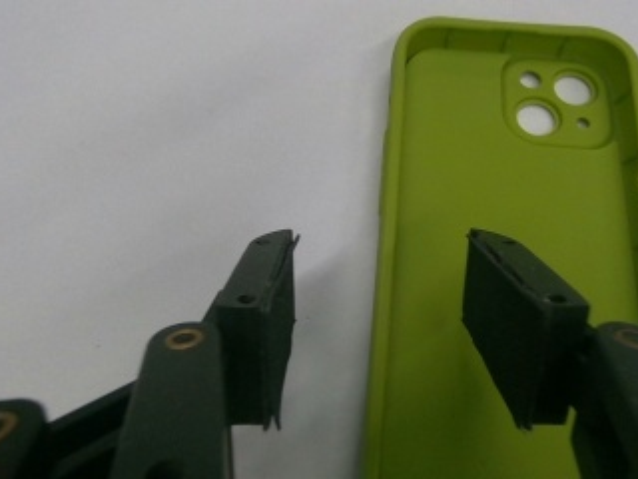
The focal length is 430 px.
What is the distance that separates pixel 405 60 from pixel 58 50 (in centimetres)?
12.2

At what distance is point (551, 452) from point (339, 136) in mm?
101

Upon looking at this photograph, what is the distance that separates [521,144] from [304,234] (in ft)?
0.24

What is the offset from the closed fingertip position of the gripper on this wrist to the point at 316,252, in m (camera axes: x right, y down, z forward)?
(-0.015, -0.003, 0.012)

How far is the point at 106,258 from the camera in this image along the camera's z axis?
126 mm

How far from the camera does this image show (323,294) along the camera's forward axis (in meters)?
0.12

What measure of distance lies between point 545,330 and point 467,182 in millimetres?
70

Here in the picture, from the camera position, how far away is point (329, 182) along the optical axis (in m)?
0.13

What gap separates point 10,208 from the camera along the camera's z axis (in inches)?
5.26

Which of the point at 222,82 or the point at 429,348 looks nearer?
the point at 429,348

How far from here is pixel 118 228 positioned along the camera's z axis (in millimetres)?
130

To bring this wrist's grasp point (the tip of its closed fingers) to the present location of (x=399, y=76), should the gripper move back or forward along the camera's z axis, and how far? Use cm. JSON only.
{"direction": "forward", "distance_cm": 2.3}

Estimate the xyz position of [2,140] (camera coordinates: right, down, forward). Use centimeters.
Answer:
(-10.3, -3.2, 14.3)

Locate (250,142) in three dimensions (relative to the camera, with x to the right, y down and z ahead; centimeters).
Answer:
(-2.2, -3.1, 13.8)

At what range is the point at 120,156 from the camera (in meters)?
0.14

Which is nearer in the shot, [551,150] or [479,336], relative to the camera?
[479,336]

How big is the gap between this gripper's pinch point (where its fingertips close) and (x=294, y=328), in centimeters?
2.8

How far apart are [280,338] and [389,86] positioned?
0.09 meters

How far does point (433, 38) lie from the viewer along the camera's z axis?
143 millimetres

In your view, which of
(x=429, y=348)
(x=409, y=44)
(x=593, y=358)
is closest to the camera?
(x=593, y=358)

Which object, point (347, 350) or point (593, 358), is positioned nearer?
point (593, 358)

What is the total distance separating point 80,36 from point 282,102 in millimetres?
80

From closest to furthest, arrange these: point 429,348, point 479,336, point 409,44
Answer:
point 479,336 < point 429,348 < point 409,44

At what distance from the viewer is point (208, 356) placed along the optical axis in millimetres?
62

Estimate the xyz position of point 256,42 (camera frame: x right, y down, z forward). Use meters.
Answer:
(-0.022, -0.069, 0.152)

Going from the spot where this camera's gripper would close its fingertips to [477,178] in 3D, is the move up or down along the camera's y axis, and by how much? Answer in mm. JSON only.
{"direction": "up", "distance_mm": 25}

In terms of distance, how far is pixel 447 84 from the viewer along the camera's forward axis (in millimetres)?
140
